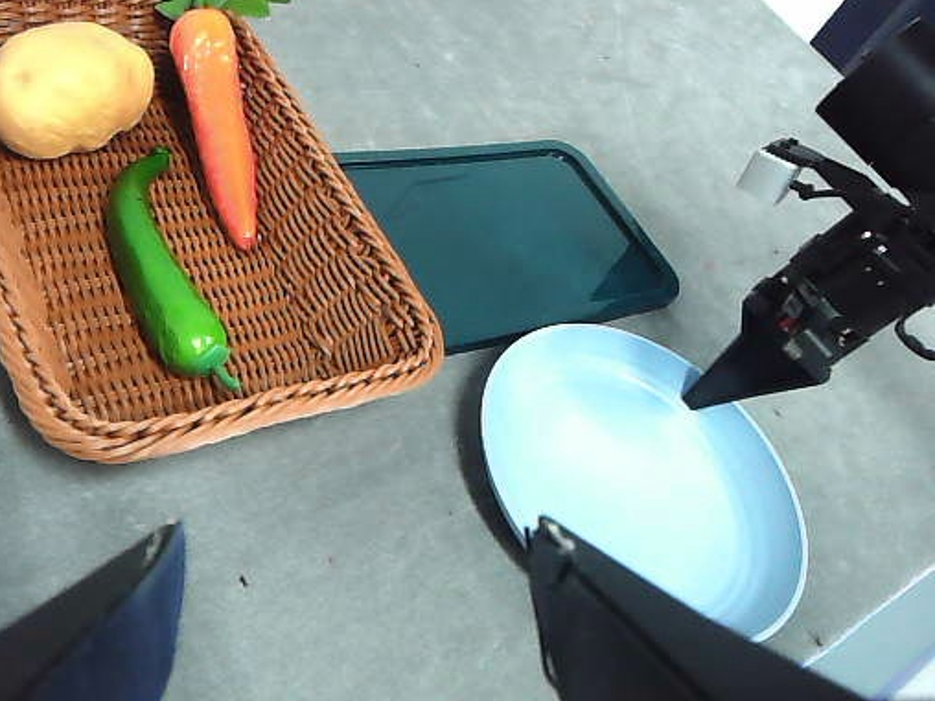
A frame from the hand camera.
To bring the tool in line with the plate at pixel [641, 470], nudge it right.
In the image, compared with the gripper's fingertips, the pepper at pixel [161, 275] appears higher.
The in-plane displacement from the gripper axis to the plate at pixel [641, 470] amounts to 162 millimeters right and 147 millimeters down.
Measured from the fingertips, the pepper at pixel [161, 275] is 283 millimeters away.
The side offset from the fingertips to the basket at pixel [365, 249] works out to 3 millimeters right.
